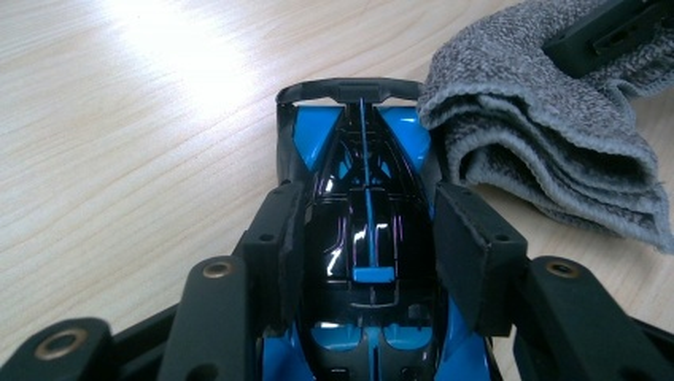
**Question:** Who is nearer to the camera, the surface at (484, 43) or the toy car seen at (361, 197)? Answer in a sentence.
**Answer:** The toy car seen at (361, 197) is the nearer one.

**Question:** Looking at this photo, what's the depth of the surface at (390, 16)? No need to be exact. Tell me briefly.
**Answer:** Roughly 24cm.

**Question:** Estimate the distance between the camera and the surface at (174, 292). No need to be exact. Answer in a sentence.
**Answer:** It's roughly 12cm from the lens.

